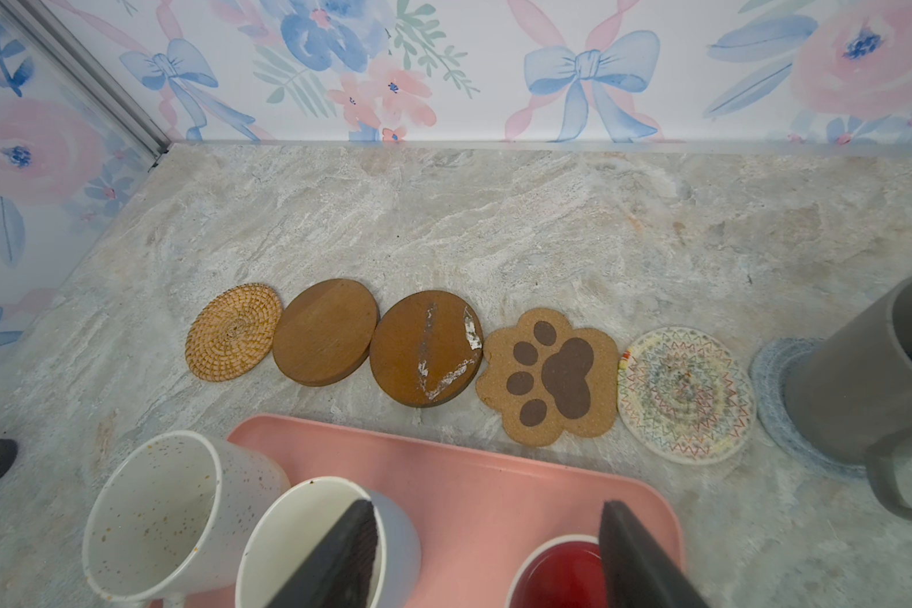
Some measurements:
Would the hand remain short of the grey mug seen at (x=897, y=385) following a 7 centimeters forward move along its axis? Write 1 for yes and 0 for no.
1
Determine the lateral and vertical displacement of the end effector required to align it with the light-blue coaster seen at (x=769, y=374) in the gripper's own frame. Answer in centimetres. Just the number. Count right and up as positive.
[22.7, -10.5]
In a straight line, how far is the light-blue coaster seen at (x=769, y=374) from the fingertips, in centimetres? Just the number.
32.0
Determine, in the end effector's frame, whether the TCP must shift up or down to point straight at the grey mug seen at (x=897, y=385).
down
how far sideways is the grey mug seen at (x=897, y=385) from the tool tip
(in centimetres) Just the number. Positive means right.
21.7
